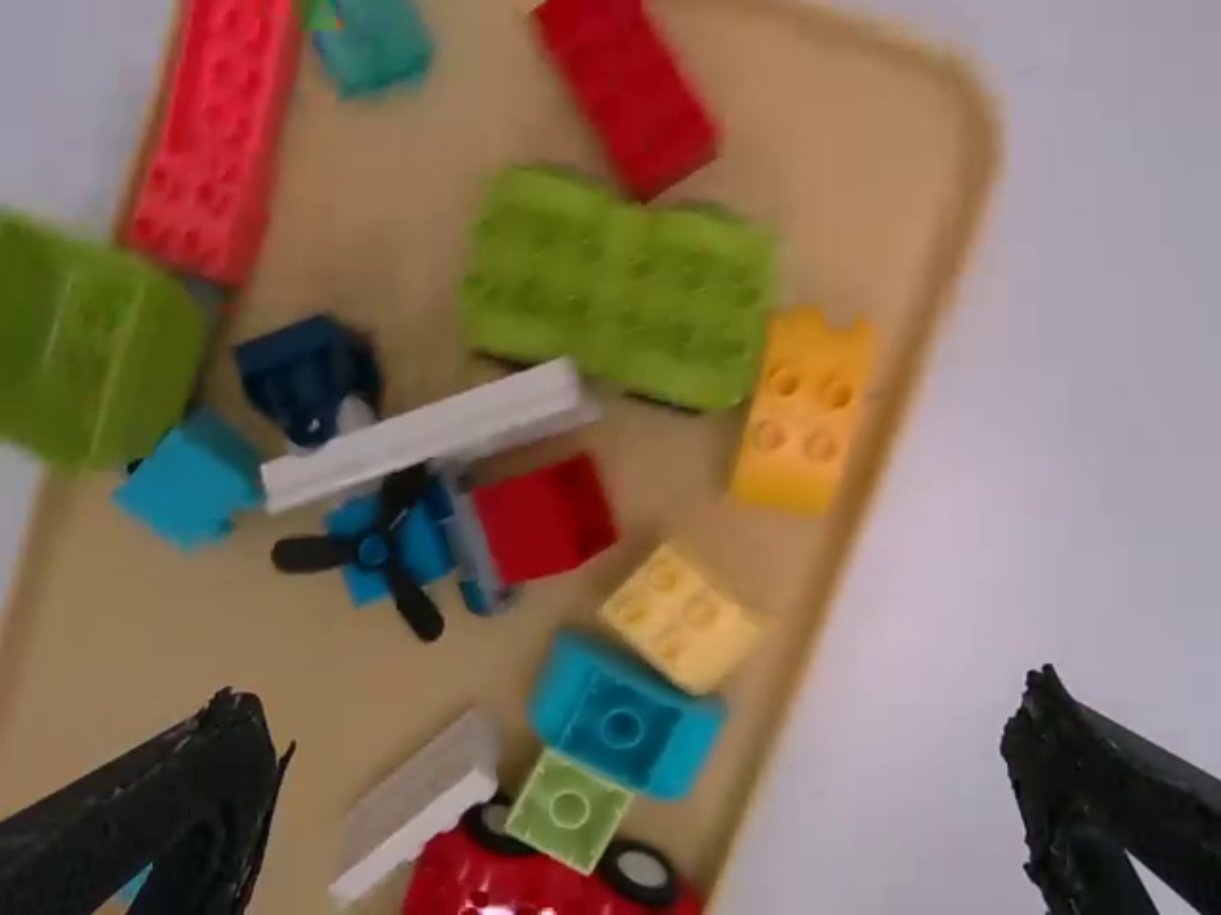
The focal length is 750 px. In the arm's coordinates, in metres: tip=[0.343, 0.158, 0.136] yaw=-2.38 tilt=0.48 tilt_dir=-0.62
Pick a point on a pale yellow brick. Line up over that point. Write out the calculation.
Pale yellow brick: at (682, 614)
Going straight down, the gripper lands at: (674, 576)
Error right in the picture ≈ 0.002 m
Error up in the picture ≈ -0.013 m
Picture right, in the arm's axes = (cos(yaw), sin(yaw)) = (cos(-2.38), sin(-2.38)) = (-0.724, -0.690)
Picture up, in the arm's axes = (-sin(yaw), cos(yaw)) = (0.690, -0.724)
Move = error right * picture right + error up * picture up = 0.002 * (-0.724, -0.690) + (-0.013) * (0.690, -0.724) = (-0.010, 0.008) m
Goal = tip + move = (0.343, 0.158) + (-0.010, 0.008) = (0.333, 0.166) m
Length of the move = sqrt((-0.010)^2 + 0.008^2) = 0.013 m
Already lined up (within 0.02 m)? 0.013 < 0.02, so yes
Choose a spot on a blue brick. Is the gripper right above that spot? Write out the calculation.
Blue brick: at (628, 715)
Going straight down, the gripper lands at: (674, 576)
Error right in the picture ≈ -0.015 m
Error up in the picture ≈ -0.046 m
Picture right, in the arm's axes = (cos(yaw), sin(yaw)) = (cos(-2.38), sin(-2.38)) = (-0.724, -0.690)
Picture up, in the arm's axes = (-sin(yaw), cos(yaw)) = (0.690, -0.724)
Move = error right * picture right + error up * picture up = -0.015 * (-0.724, -0.690) + (-0.046) * (0.690, -0.724) = (-0.021, 0.044) m
Goal = tip + move = (0.343, 0.158) + (-0.021, 0.044) = (0.322, 0.202) m
Length of the move = sqrt((-0.021)^2 + 0.044^2) = 0.049 m
Lined up (within 0.02 m)? 0.049 >= 0.02, so no
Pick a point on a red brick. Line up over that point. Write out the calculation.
Red brick: at (630, 98)
Going straight down, the gripper lands at: (674, 576)
Error right in the picture ≈ -0.012 m
Error up in the picture ≈ 0.148 m
Picture right, in the arm's axes = (cos(yaw), sin(yaw)) = (cos(-2.38), sin(-2.38)) = (-0.724, -0.690)
Picture up, in the arm's axes = (-sin(yaw), cos(yaw)) = (0.690, -0.724)
Move = error right * picture right + error up * picture up = -0.012 * (-0.724, -0.690) + 0.148 * (0.690, -0.724) = (0.111, -0.099) m
Goal = tip + move = (0.343, 0.158) + (0.111, -0.099) = (0.454, 0.059) m
Length of the move = sqrt(0.111^2 + (-0.099)^2) = 0.149 m
Already lined up (within 0.02 m)? 0.149 >= 0.02, so no
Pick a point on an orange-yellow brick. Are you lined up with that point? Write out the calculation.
Orange-yellow brick: at (802, 412)
Going straight down, the gripper lands at: (674, 576)
Error right in the picture ≈ 0.041 m
Error up in the picture ≈ 0.051 m
Picture right, in the arm's axes = (cos(yaw), sin(yaw)) = (cos(-2.38), sin(-2.38)) = (-0.724, -0.690)
Picture up, in the arm's axes = (-sin(yaw), cos(yaw)) = (0.690, -0.724)
Move = error right * picture right + error up * picture up = 0.041 * (-0.724, -0.690) + 0.051 * (0.690, -0.724) = (0.006, -0.065) m
Goal = tip + move = (0.343, 0.158) + (0.006, -0.065) = (0.349, 0.093) m
Length of the move = sqrt(0.006^2 + (-0.065)^2) = 0.065 m
Lined up (within 0.02 m)? 0.065 >= 0.02, so no
